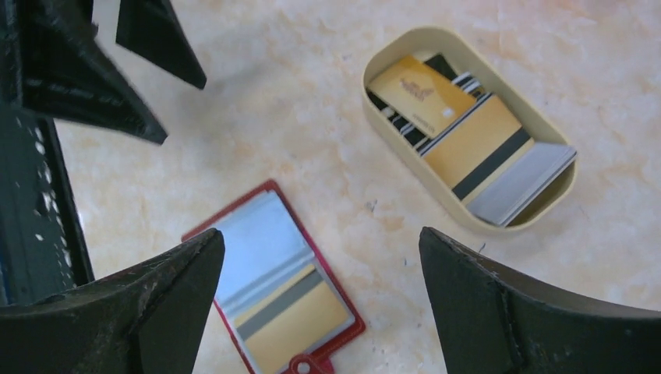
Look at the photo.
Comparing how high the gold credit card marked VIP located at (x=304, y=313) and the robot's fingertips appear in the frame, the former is lower.
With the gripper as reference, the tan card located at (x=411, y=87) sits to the right.
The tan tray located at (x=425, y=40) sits 24.2 centimeters from the gripper's fingertips.
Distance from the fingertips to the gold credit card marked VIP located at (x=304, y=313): 16.0 centimeters.
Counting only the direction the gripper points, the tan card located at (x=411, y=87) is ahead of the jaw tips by 18.9 centimeters.
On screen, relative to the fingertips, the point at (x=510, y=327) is lower.
